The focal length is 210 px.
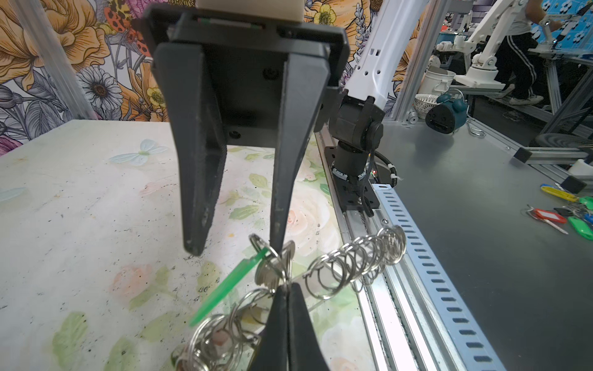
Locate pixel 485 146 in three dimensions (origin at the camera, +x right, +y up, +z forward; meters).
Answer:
(0.541, 0.081, 0.570)

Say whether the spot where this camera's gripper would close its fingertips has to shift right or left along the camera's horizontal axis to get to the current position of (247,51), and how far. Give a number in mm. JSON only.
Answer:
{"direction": "left", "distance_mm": 17}

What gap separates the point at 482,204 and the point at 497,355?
263mm

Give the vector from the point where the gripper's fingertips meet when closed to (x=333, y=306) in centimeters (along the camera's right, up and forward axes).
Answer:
(5.4, -9.2, 15.4)

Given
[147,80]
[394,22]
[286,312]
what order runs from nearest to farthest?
[286,312]
[394,22]
[147,80]

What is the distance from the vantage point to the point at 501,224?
0.356m

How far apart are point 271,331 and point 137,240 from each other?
0.325m

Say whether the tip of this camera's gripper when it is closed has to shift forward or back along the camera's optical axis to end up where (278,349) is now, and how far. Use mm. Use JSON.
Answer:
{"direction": "back", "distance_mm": 33}

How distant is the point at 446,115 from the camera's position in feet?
1.929

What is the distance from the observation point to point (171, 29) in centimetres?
9.7

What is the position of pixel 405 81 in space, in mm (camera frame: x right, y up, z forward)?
(354, 274, 632)

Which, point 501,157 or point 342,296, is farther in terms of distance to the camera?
point 501,157

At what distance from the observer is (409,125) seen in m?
0.658

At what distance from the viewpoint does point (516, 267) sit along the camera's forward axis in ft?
0.970

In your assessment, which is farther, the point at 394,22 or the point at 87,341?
the point at 394,22

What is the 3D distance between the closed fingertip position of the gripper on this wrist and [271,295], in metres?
0.011

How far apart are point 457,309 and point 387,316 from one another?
0.087m

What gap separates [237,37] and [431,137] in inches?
26.45

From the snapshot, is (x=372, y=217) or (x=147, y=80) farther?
(x=147, y=80)

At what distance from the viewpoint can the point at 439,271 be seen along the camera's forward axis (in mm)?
286

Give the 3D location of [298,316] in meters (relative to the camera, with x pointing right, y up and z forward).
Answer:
(0.003, -0.045, 0.073)

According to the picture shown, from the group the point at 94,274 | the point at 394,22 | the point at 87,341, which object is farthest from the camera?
the point at 394,22

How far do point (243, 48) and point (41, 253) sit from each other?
1.314 feet

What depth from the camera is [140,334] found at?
8.63 inches

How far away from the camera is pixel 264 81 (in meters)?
0.106

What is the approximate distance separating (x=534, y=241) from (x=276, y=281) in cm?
46.4

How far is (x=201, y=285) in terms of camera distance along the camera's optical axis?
259 mm
